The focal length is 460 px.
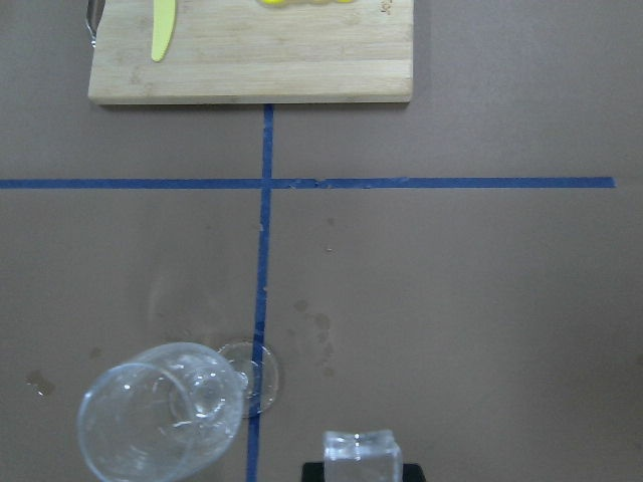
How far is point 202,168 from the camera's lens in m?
0.467

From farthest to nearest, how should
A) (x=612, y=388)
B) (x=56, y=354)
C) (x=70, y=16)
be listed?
1. (x=70, y=16)
2. (x=56, y=354)
3. (x=612, y=388)

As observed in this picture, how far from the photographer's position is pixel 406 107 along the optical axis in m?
0.456

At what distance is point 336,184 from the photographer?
450 mm

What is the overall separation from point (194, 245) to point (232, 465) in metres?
0.204

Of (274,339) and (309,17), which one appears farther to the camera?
(309,17)

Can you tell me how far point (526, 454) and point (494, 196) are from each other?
0.226 m

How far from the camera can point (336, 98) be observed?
0.455 m

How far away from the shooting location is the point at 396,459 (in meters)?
0.151

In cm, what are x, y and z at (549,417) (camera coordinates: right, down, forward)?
(19.2, 15.1, 39.4)

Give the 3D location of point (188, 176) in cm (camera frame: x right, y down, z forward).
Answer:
(-13.5, -6.4, 46.7)

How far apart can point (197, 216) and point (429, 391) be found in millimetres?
272

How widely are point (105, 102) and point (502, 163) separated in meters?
0.403

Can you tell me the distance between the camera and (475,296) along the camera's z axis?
0.418 meters

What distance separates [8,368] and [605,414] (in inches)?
21.61

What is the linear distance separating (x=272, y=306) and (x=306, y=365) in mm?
62

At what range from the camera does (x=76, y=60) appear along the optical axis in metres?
0.505

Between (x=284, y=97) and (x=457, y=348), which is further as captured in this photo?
(x=284, y=97)

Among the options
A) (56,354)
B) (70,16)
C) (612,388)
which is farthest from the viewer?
(70,16)

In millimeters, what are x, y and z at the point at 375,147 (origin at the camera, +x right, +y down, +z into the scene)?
(51, -90, 452)

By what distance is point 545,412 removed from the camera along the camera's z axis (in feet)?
1.297

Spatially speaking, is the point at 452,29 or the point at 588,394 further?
the point at 452,29

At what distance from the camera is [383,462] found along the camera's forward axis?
0.150 meters
